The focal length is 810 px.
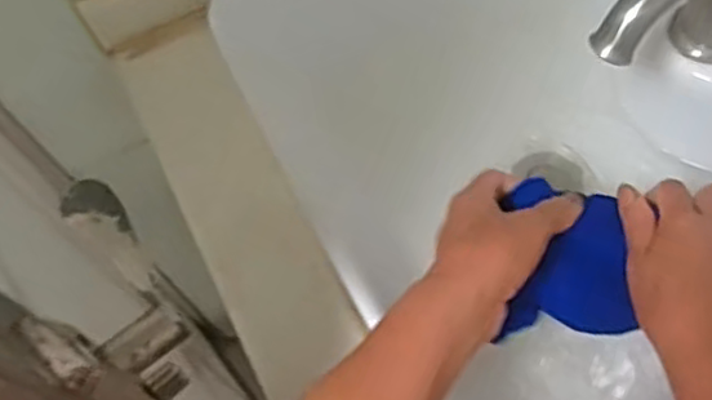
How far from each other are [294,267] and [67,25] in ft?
0.971

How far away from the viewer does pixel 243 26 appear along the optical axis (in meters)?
0.623

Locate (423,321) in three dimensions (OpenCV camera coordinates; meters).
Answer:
(0.034, 0.060, 0.404)

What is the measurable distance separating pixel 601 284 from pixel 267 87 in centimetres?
28.7

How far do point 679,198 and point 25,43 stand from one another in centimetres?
56.3

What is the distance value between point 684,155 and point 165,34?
0.494 meters

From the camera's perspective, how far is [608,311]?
490 millimetres

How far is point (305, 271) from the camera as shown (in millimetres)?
699

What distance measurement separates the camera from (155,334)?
0.384 m

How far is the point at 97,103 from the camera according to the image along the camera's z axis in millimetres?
824

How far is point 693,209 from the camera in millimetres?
489

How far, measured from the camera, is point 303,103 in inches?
24.84

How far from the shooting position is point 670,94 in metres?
0.636

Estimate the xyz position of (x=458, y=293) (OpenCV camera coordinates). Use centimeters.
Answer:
(5.2, 4.7, 41.1)

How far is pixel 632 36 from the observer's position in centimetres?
47.2

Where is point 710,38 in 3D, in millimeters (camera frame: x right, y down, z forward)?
(257, -118, 555)
